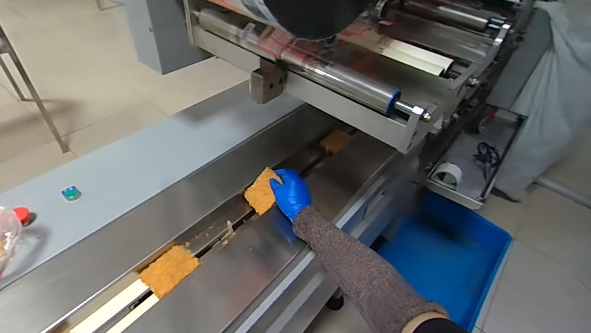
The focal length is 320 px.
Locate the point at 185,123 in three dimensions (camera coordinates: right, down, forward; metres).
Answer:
(-0.334, -0.129, 0.974)

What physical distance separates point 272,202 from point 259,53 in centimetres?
31.4

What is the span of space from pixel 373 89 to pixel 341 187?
0.594m

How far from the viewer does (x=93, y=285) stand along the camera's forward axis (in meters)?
0.946

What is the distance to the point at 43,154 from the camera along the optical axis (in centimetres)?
191.6

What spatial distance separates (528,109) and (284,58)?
1919mm

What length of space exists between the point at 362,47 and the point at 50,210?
744 mm

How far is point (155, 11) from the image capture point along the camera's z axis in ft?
2.158

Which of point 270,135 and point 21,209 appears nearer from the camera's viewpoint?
point 21,209

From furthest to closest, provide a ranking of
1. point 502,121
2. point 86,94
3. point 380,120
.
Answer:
1. point 86,94
2. point 502,121
3. point 380,120

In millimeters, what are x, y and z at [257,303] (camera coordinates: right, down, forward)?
(-68, 244, 575)

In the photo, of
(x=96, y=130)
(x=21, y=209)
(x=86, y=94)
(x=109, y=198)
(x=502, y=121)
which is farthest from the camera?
(x=86, y=94)

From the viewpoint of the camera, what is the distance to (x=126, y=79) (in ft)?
8.406

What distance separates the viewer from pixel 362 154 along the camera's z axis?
35.53 inches

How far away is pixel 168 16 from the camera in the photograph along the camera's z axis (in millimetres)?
671

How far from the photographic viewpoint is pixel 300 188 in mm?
665

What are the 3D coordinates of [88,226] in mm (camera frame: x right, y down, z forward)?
(-492, 142, 764)

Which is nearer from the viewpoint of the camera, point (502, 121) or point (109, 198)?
point (109, 198)

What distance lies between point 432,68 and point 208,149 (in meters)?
0.692

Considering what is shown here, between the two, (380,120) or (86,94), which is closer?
(380,120)

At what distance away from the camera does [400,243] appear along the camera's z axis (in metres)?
1.790

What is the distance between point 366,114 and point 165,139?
0.669 m

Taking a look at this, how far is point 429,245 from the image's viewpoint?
5.673ft
